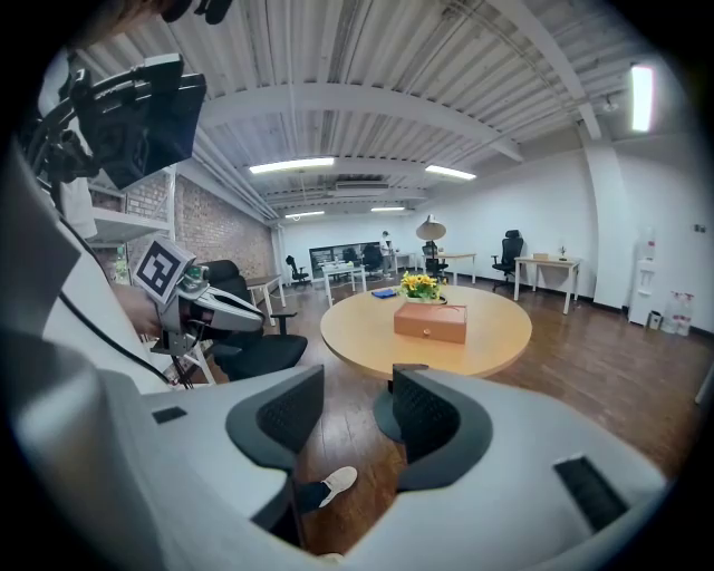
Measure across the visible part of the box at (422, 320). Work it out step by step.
Actual span ≈ 22.8 cm
Edge pixels: (393, 317), (466, 325)
Span in the image = √((466 - 393)² + (325 - 317)²) = 73 px
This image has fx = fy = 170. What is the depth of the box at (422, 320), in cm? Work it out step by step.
Distance from the camera = focal length × actual span / span in the image = 170 × 22.8 / 73 = 53.1 cm
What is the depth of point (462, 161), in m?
2.969
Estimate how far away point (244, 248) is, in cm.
325.8
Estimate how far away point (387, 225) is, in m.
5.611
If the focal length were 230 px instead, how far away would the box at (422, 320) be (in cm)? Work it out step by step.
Distance from the camera = focal length × actual span / span in the image = 230 × 22.8 / 73 = 71.8 cm
